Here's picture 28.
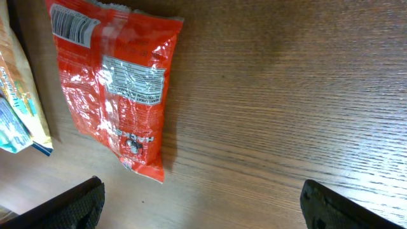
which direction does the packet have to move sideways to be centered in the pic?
right
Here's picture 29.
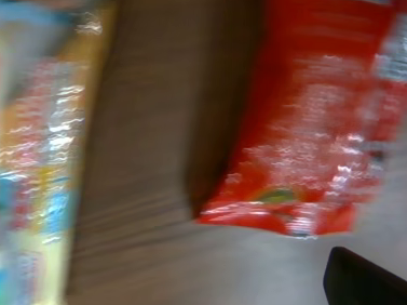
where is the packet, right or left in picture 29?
right
